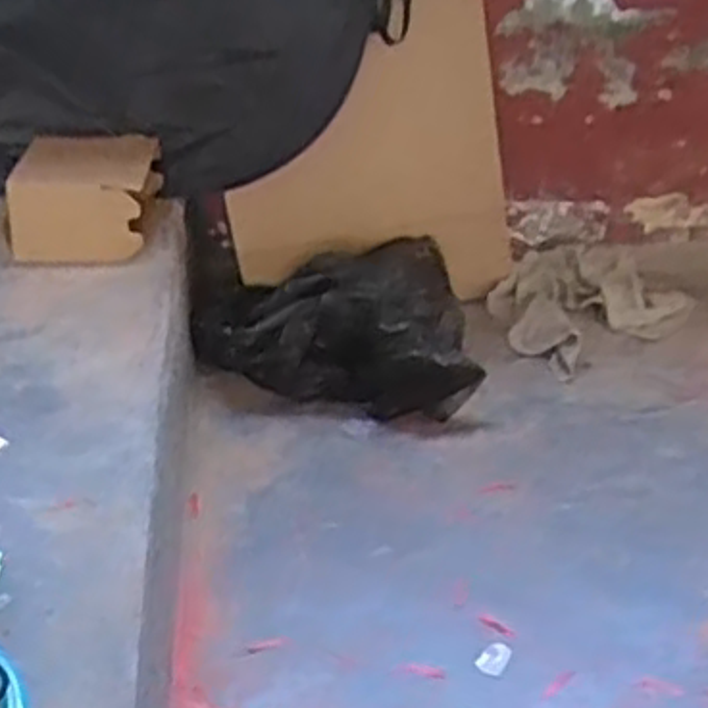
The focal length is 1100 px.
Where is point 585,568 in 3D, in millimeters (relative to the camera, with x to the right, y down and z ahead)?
(263, 244, 1241)

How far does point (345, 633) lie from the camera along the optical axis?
3.955 feet

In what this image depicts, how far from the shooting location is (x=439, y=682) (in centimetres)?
112.2

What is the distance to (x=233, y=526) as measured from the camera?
4.447 feet

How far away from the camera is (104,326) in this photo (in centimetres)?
136.1

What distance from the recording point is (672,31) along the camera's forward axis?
1773mm

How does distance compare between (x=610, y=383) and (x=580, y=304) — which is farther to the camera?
(x=580, y=304)

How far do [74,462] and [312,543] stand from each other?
0.333m

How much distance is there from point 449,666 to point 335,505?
0.316 metres

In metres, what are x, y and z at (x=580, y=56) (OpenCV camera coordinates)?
(0.358, -0.468, 1.826)

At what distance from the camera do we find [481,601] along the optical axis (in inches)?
48.25

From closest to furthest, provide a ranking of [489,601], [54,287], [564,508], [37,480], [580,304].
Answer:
[37,480], [489,601], [564,508], [54,287], [580,304]

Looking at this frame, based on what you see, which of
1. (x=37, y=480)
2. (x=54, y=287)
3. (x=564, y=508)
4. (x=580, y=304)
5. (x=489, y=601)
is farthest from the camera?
(x=580, y=304)

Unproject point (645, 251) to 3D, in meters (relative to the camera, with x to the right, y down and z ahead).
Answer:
(0.506, -0.175, 1.964)

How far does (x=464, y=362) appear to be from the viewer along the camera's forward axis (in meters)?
1.542

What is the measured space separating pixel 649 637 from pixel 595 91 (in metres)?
0.992

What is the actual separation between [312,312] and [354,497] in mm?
286

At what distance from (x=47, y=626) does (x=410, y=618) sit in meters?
0.437

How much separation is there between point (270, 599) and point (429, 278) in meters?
0.636

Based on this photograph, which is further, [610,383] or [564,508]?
[610,383]

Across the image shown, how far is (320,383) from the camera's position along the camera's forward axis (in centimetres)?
158.4

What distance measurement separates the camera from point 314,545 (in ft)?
4.341
